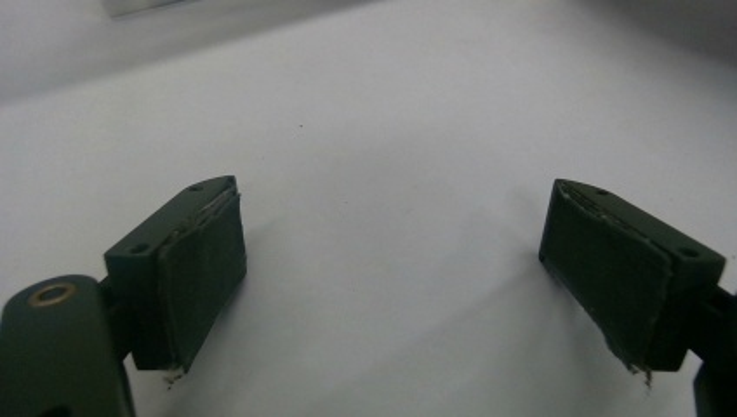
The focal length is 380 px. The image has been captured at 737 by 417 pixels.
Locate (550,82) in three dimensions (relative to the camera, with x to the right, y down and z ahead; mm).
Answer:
(72, -50, 148)

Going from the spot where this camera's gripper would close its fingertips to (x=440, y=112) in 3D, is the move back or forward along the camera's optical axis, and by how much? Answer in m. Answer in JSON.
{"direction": "forward", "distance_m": 0.025}

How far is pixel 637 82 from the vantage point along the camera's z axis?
14.9 centimetres

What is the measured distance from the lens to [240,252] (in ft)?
0.309

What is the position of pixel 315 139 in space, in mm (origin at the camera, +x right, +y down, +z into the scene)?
(-18, -23, 128)

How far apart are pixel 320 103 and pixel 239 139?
0.032m

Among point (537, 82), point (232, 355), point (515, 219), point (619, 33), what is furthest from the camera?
point (619, 33)

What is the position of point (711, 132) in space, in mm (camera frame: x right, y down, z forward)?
(123, -27, 134)

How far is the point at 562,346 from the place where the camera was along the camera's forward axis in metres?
0.092

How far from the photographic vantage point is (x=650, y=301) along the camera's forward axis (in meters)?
0.059

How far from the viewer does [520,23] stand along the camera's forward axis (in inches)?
6.73

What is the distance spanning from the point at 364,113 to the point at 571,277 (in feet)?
0.280

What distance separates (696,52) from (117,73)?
239mm

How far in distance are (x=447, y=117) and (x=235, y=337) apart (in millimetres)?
99

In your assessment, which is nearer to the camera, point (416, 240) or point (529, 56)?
point (416, 240)

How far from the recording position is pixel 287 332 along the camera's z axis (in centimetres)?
9.2

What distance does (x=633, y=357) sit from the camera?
0.064 metres

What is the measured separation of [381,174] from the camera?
12.0 centimetres

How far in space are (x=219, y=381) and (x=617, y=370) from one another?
0.306 feet

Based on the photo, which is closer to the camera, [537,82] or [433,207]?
[433,207]

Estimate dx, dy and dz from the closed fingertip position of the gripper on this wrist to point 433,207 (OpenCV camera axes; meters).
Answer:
(0.010, -0.002, 0.002)

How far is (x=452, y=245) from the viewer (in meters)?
0.107

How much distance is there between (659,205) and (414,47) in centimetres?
10.6

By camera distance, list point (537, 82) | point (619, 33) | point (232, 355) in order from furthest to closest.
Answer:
point (619, 33), point (537, 82), point (232, 355)

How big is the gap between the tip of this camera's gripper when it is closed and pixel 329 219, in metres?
0.021

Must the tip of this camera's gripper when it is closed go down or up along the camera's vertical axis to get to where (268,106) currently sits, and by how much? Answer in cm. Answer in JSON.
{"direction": "up", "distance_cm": 3.9}

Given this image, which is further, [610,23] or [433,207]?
[610,23]
